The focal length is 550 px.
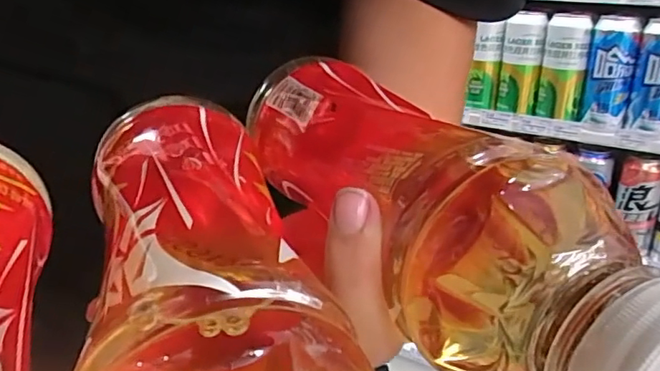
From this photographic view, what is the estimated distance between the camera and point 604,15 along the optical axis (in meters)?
0.78

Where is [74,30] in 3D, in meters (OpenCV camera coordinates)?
(-0.197, -0.120, 0.434)

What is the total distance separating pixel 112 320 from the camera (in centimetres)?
13.1

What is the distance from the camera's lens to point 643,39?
0.75m

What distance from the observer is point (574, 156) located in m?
0.88

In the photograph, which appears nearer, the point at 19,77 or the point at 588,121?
the point at 19,77

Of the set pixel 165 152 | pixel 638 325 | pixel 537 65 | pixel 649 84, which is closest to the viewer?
pixel 638 325

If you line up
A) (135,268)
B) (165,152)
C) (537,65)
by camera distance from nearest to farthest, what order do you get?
(135,268)
(165,152)
(537,65)

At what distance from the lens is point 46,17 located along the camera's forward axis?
0.43 meters

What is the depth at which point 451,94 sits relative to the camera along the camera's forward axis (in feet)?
1.07

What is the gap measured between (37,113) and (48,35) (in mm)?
60

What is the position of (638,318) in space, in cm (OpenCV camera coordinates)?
(6.0, 2.6, 10.2)

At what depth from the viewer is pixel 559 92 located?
831mm

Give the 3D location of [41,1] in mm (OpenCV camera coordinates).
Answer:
(-217, -139, 424)

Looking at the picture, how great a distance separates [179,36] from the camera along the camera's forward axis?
44.4 centimetres

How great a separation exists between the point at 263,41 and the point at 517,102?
55.6 centimetres

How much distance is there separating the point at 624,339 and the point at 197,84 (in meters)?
0.39

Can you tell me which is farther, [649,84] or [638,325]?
[649,84]

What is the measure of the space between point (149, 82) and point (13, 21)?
10.2cm

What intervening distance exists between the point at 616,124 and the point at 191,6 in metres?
0.65

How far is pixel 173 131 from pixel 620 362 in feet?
0.55

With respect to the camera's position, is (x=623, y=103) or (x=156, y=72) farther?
(x=623, y=103)

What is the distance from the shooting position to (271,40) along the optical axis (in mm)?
426
